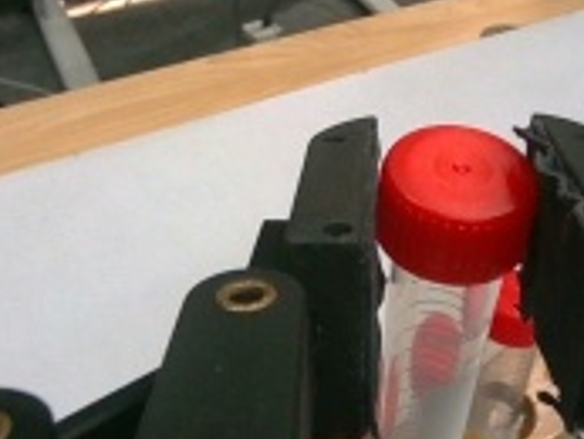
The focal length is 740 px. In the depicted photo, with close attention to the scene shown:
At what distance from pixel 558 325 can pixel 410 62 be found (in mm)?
459

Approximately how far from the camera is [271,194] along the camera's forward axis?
423 millimetres

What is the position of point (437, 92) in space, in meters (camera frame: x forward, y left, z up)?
(0.493, -0.100, 0.087)

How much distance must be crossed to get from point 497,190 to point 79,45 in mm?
1686

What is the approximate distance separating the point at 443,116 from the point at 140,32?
4.553ft

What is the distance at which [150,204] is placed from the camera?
0.419 metres

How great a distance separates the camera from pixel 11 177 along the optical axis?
43.8 centimetres

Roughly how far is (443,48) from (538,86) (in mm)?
77

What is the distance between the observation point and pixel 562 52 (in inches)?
20.90

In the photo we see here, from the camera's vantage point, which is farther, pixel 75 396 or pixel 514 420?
pixel 75 396

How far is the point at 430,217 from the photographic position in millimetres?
86

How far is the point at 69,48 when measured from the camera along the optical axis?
1.641 meters

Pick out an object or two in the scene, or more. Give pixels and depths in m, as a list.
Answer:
- red-capped tube (447, 308): 0.095 m

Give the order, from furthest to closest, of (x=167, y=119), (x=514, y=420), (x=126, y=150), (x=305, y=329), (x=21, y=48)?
(x=21, y=48)
(x=167, y=119)
(x=126, y=150)
(x=514, y=420)
(x=305, y=329)

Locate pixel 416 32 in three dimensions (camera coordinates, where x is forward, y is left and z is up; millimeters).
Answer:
(590, -104, 155)

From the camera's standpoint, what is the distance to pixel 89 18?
1.785m

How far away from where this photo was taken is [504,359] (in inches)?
7.87

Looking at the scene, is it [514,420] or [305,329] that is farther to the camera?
[514,420]
